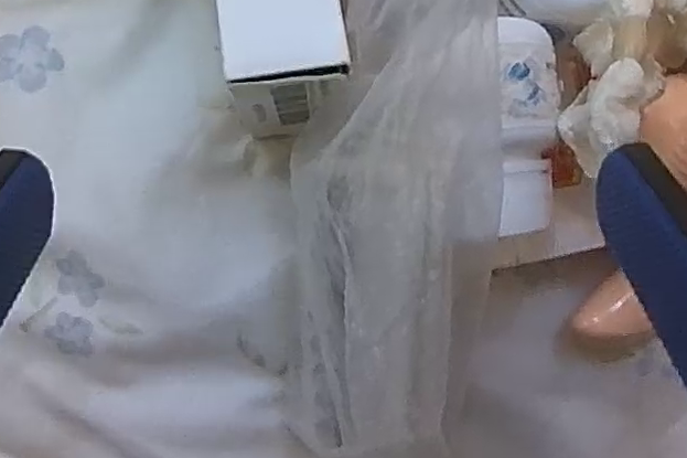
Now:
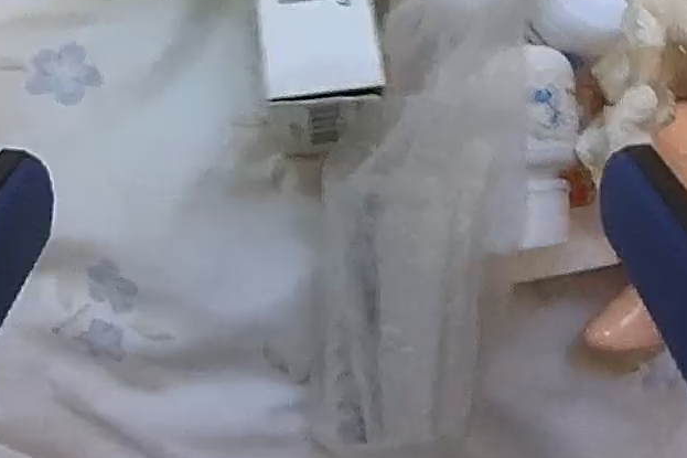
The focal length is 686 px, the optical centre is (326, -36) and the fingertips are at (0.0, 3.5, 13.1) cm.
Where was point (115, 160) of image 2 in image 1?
[80, 148]
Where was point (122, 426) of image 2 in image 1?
[97, 423]
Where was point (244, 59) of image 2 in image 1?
[210, 38]
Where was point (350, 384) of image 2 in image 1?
[324, 380]
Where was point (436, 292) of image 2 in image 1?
[408, 284]
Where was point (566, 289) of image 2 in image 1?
[552, 273]
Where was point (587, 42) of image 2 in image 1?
[568, 13]
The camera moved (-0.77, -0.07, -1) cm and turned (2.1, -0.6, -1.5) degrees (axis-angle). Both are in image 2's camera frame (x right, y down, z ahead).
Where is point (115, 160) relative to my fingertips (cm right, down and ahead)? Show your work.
Match in image 1: (80, 148)
Lens distortion: too large to triangulate
Depth: about 19.8 cm
Right of the camera: about -6.5 cm
Down from the camera: about 6.0 cm
From the fingertips = (right, down, depth) - fingertips = (-6.5, 6.0, 19.8) - (0.0, 3.5, 13.1) = (-6.5, 2.5, 6.7) cm
Between the fingers? no
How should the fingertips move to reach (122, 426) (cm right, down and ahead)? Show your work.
Match in image 1: (97, 423)
Lens distortion: too large to triangulate
Depth: about 16.0 cm
Right of the camera: about -5.9 cm
Down from the camera: about 13.4 cm
From the fingertips = (right, down, depth) - fingertips = (-5.9, 13.4, 16.0) - (0.0, 3.5, 13.1) = (-5.9, 9.9, 2.9) cm
Between the fingers? no
